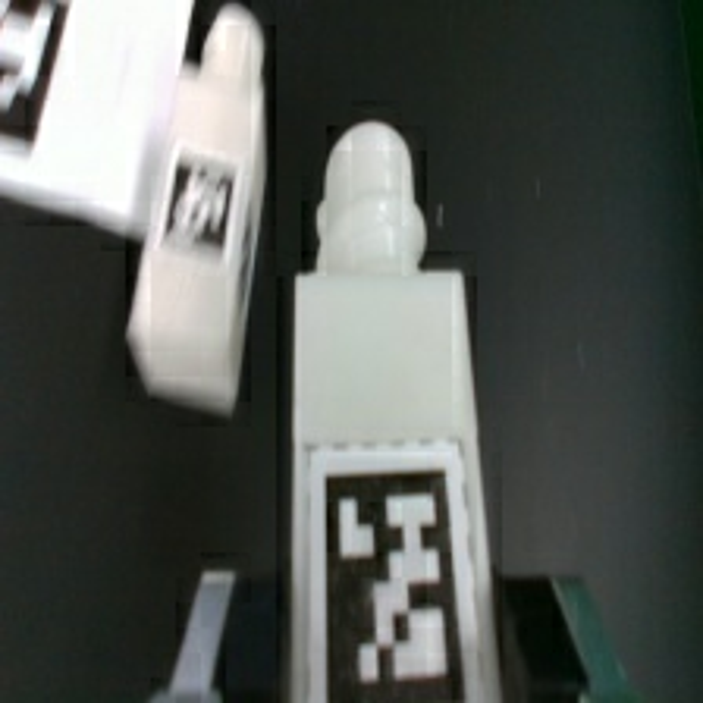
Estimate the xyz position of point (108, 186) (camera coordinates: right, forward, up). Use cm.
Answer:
(-9.7, 19.5, 3.5)

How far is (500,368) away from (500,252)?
1.24 inches

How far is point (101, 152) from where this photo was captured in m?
0.198

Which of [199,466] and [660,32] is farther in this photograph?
[660,32]

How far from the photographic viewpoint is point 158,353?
0.160 m

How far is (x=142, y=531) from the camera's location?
171mm

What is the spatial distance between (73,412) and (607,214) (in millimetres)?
228

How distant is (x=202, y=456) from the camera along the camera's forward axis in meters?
0.179

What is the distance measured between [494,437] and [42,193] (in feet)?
0.603

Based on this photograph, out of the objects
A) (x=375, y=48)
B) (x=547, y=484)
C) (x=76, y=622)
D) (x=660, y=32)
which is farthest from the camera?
(x=660, y=32)

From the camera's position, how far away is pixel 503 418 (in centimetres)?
20.1

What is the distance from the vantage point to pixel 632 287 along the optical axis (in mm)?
224

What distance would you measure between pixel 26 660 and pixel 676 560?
0.236m

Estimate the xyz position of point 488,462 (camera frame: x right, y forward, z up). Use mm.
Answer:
(52, 196, -26)

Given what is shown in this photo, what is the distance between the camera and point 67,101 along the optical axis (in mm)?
201

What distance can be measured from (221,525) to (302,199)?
8.2 cm

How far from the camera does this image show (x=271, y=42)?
0.738ft

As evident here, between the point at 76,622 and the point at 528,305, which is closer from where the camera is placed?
the point at 76,622

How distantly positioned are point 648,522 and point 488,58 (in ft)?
0.449

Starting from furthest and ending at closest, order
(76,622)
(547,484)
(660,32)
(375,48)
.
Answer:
1. (660,32)
2. (375,48)
3. (547,484)
4. (76,622)

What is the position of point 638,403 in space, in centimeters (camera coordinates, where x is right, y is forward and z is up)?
(11.9, 21.1, -1.4)

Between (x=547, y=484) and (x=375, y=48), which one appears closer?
(x=547, y=484)

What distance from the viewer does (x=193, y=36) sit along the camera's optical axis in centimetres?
21.8
